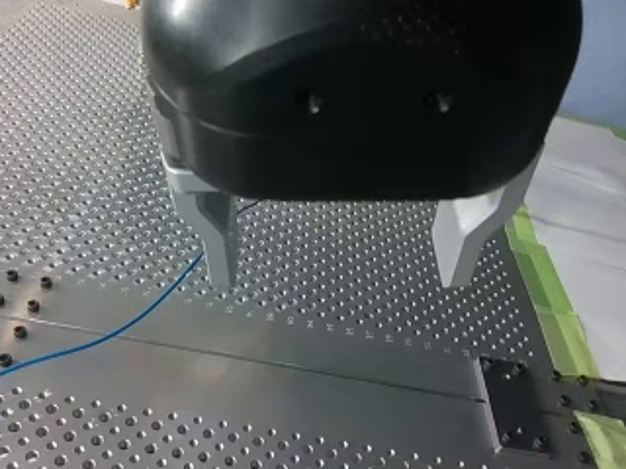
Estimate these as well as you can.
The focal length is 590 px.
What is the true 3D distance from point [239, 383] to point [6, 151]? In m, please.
Close to 0.394 metres.

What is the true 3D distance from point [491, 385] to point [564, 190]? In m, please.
Close to 0.463 metres.

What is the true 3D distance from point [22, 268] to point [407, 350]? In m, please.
Close to 0.371 metres.

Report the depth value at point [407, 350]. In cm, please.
Looks like 57.8 centimetres.

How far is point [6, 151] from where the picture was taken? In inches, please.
I'd say 26.2 inches.

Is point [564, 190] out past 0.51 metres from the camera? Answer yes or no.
yes

